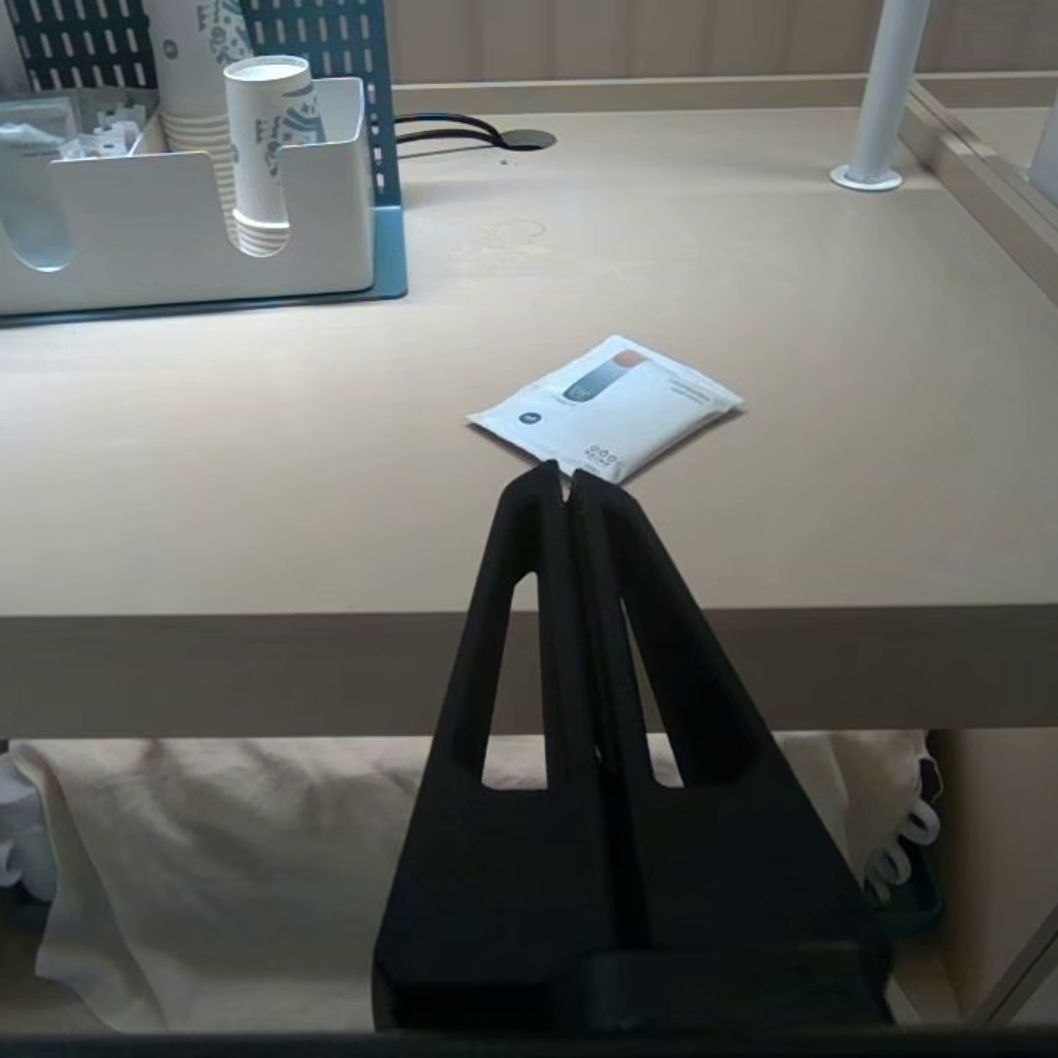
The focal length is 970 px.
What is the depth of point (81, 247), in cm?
61.2
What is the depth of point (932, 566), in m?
0.441
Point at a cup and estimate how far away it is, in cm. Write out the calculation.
Position in the image: (276, 119)
Edge pixels: (233, 144), (324, 135)
Span in the image = √((324 − 233)² + (144 − 135)²) = 91 px
Physical span ≈ 5.5 cm
Depth = focal length × physical span / span in the image = 970 × 5.5 / 91 = 58.6 cm
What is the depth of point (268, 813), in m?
0.754
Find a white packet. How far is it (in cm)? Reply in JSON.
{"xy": [622, 401], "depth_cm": 53.7}
